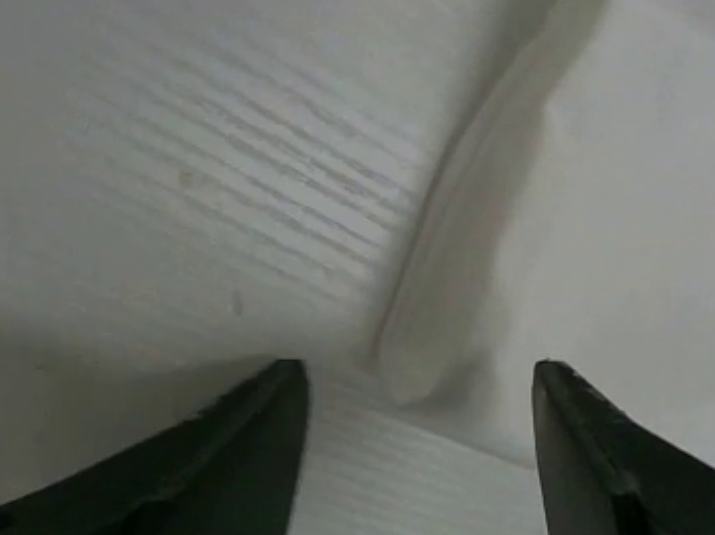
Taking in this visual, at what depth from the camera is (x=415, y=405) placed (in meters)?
0.168

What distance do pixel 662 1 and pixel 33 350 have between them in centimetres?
15.8

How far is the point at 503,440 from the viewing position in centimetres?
18.0

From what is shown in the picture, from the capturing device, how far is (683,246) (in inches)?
7.84

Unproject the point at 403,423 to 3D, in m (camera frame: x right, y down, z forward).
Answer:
(0.010, 0.033, 0.167)

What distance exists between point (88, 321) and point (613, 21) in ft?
0.431

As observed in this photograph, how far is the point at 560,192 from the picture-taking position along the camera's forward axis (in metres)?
0.180

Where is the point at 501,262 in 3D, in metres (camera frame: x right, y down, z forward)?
(0.032, -0.001, 0.174)

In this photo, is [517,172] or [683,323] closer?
[517,172]

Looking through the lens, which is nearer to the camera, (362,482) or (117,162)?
(117,162)

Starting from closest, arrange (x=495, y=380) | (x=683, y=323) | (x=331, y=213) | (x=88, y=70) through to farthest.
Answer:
(x=88, y=70)
(x=331, y=213)
(x=495, y=380)
(x=683, y=323)

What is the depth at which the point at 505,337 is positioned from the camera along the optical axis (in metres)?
0.177

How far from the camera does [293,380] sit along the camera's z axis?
145 millimetres

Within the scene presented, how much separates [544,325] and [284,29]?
0.087 metres

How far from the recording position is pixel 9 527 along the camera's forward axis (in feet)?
0.255

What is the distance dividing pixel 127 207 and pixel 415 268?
0.058 m

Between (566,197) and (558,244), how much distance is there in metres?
0.011

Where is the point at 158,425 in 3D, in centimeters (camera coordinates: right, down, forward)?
(-3.5, 2.8, 14.5)

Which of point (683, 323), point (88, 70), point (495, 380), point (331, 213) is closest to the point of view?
point (88, 70)

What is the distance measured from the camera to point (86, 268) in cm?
13.7

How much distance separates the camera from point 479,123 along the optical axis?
16.8 cm

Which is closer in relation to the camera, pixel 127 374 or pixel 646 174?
pixel 127 374

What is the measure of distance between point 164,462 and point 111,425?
0.159ft
